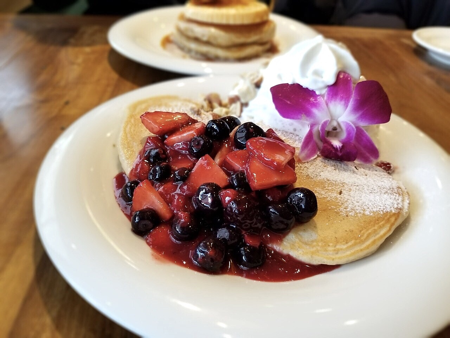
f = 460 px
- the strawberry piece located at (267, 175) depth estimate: 251 millimeters.
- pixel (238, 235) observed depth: 246 millimeters.
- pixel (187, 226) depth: 243 millimeters.
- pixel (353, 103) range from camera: 306 millimeters.
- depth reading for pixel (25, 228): 294 millimeters.
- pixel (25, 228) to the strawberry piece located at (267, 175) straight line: 161 millimeters.
